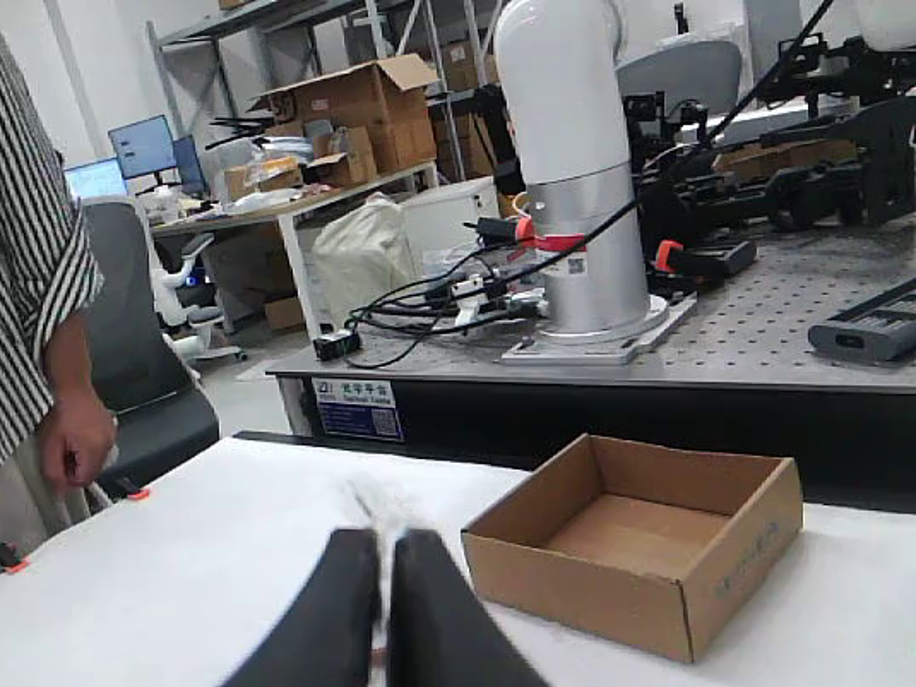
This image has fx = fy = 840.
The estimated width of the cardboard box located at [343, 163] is 28.7 centimetres.
